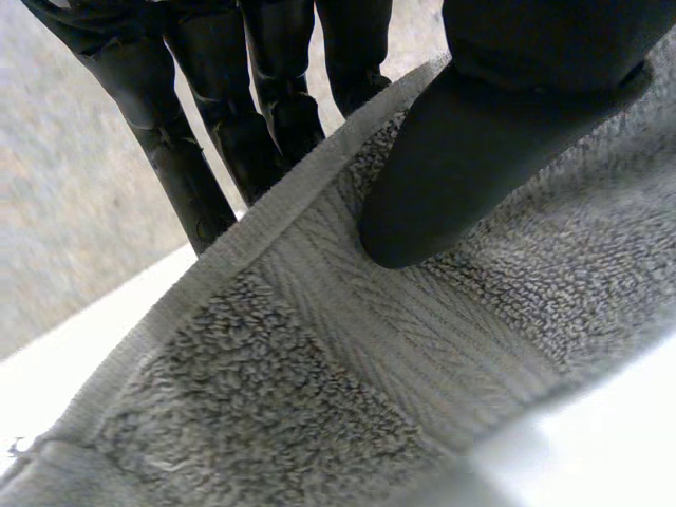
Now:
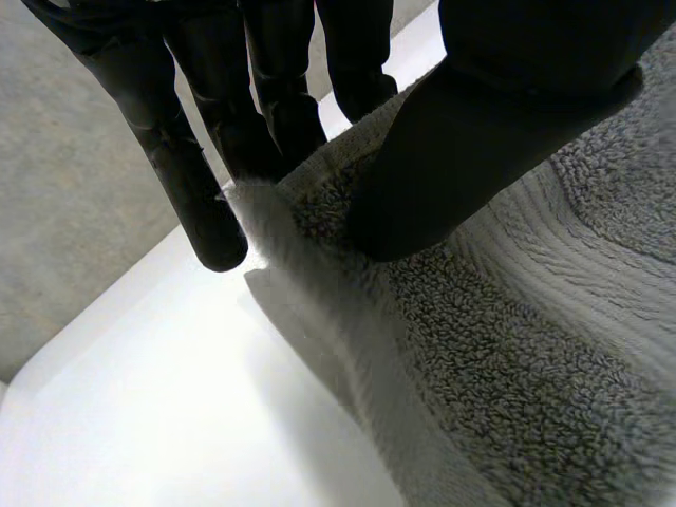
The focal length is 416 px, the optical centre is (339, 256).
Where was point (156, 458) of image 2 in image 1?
out of view
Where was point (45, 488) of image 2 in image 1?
out of view
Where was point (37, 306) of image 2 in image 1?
out of view
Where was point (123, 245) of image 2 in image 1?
[68, 292]
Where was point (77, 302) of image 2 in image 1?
[2, 350]
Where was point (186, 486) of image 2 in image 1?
out of view
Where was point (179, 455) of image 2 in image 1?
out of view
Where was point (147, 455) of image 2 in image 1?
out of view
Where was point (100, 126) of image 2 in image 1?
[66, 164]
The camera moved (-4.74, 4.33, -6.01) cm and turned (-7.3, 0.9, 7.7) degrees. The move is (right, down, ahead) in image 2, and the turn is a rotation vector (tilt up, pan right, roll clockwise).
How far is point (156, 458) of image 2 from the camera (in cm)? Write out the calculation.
In image 1: out of view, so can't triangulate
Depth by eye ≈ 29.5 cm
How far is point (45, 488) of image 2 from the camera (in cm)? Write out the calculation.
In image 1: out of view, so can't triangulate
Depth by eye ≈ 34.2 cm
